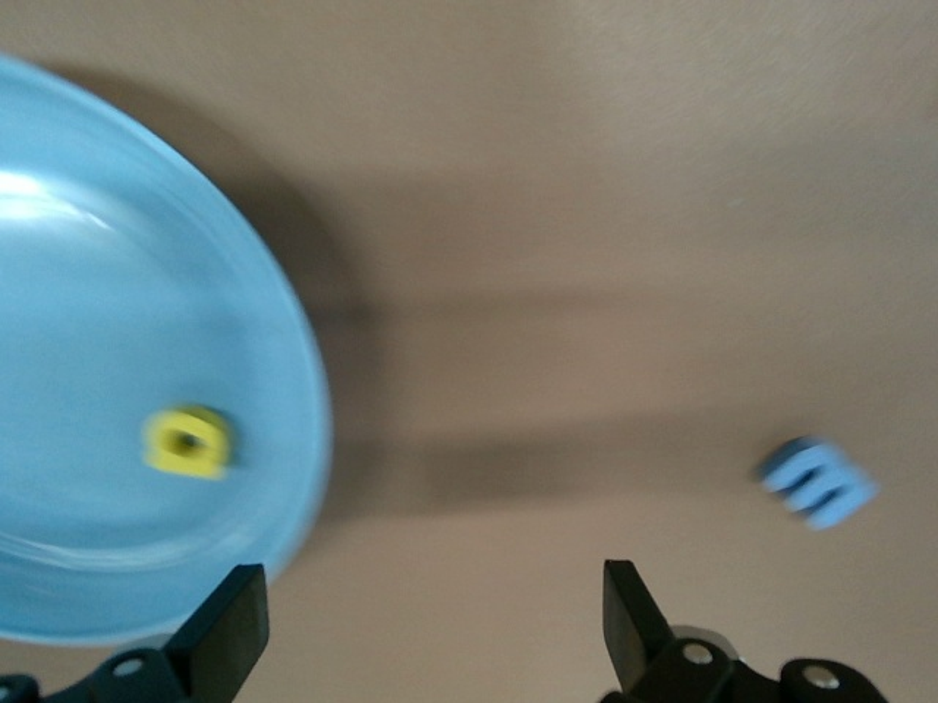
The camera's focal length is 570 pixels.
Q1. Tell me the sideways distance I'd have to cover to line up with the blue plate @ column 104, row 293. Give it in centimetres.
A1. 10.9 cm left, roughly.

